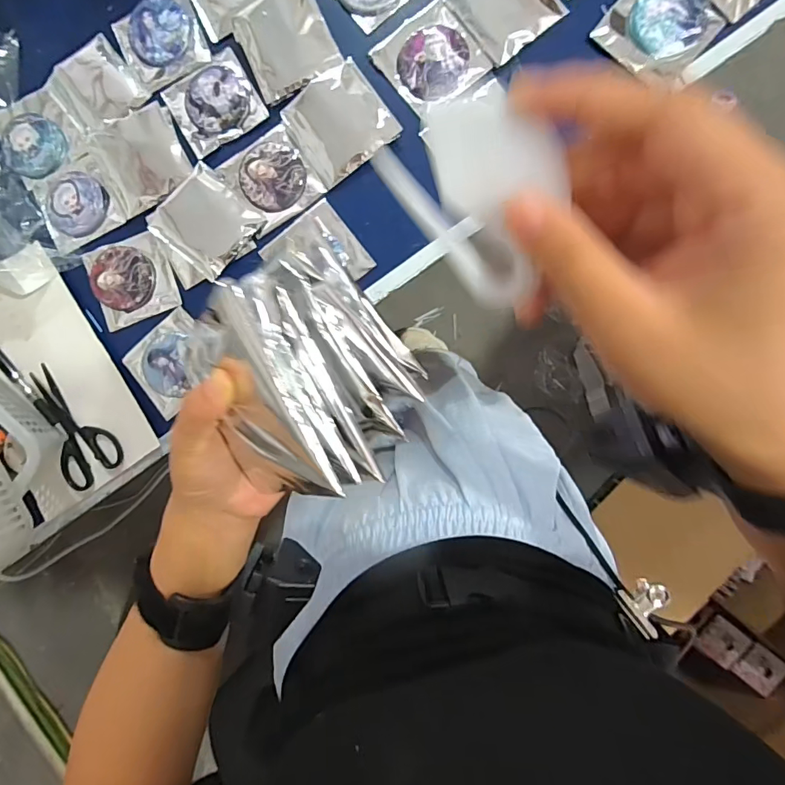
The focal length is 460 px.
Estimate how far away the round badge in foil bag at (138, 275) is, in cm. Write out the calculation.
Opposite edges: (117, 242), (147, 318)
Physical size parallel to the image plane ≈ 9.4 cm
Size in the image = √((147 − 117)² + (318 − 242)²) = 82 px
Distance from the camera = focal length × physical size ÷ size in the image = 460 × 9.4 ÷ 82 = 52.7 cm
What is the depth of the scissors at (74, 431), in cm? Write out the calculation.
Opposite edges: (42, 364), (116, 468)
Physical size parallel to the image plane ≈ 14.8 cm
Size in the image = √((116 − 42)² + (468 − 364)²) = 128 px
Distance from the camera = focal length × physical size ÷ size in the image = 460 × 14.8 ÷ 128 = 53.2 cm
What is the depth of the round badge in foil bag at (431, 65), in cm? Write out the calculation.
Opposite edges: (402, 23), (460, 94)
Physical size parallel to the image plane ≈ 9.8 cm
Size in the image = √((460 − 402)² + (94 − 23)²) = 92 px
Distance from the camera = focal length × physical size ÷ size in the image = 460 × 9.8 ÷ 92 = 49.0 cm
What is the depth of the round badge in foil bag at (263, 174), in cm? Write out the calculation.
Opposite edges: (246, 147), (293, 217)
Physical size parallel to the image plane ≈ 9.3 cm
Size in the image = √((293 − 246)² + (217 − 147)²) = 84 px
Distance from the camera = focal length × physical size ÷ size in the image = 460 × 9.3 ÷ 84 = 50.9 cm
